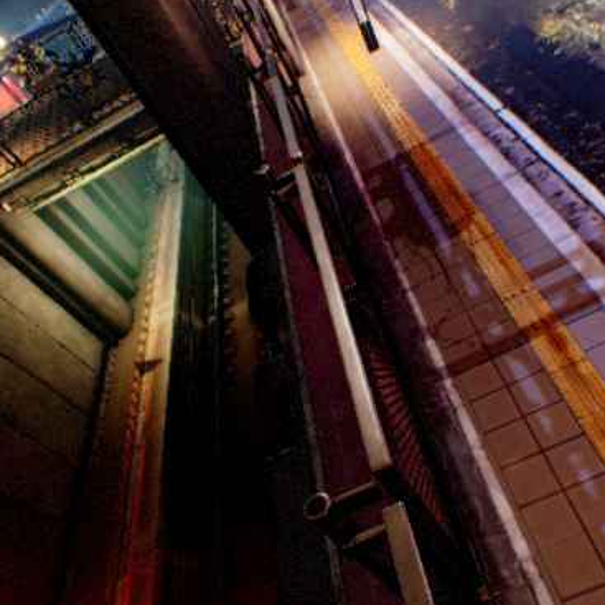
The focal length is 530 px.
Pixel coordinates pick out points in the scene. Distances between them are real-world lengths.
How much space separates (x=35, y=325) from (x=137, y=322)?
4.11m

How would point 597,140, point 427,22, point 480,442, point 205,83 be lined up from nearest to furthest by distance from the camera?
point 480,442 → point 597,140 → point 427,22 → point 205,83

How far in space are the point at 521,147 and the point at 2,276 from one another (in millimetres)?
16187

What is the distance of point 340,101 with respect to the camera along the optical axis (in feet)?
33.2

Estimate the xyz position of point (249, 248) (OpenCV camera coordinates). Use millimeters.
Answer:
(-1379, -1413, 16128)

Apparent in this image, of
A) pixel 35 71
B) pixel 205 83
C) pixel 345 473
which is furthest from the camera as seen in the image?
pixel 35 71

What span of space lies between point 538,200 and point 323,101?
588 cm

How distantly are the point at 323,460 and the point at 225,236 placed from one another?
23.2 metres

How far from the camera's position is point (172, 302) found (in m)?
21.4

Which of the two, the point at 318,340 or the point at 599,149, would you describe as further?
the point at 599,149

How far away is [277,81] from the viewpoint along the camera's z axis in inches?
178

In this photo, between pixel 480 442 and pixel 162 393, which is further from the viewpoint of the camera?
pixel 162 393

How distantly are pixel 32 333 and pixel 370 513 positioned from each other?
17.1 meters

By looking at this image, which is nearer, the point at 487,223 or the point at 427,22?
the point at 487,223

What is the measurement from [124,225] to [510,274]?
75.2 ft

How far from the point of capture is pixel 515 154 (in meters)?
6.75

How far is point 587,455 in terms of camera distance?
3.35 meters

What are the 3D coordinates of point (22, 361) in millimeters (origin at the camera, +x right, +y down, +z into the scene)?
(-7916, 1913, 16583)

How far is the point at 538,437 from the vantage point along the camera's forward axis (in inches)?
143

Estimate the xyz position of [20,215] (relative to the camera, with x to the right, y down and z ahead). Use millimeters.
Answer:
(-8649, -2475, 18937)

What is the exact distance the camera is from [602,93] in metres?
6.79

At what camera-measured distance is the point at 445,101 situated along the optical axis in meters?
8.20

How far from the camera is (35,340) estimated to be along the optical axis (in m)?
17.6
